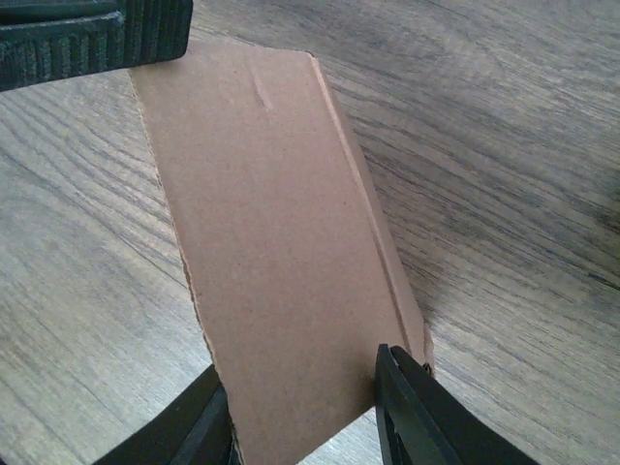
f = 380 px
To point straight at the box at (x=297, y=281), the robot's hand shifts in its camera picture up.
